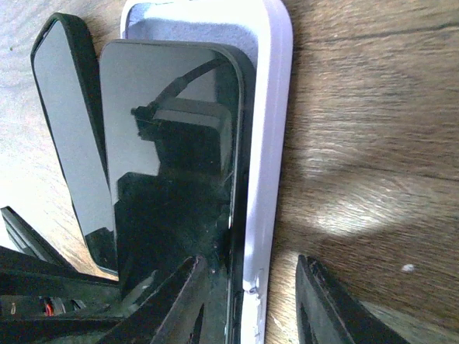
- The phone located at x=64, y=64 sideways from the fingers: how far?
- Left: 10.1 cm.
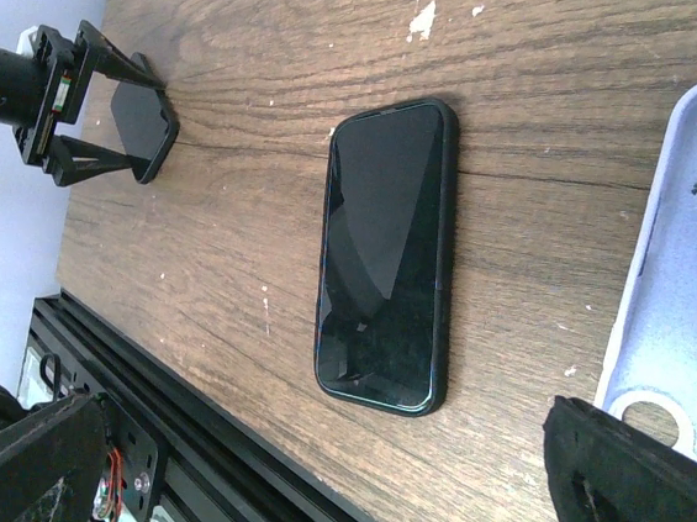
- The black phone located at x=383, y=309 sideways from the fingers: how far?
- Right: 3.0 cm.
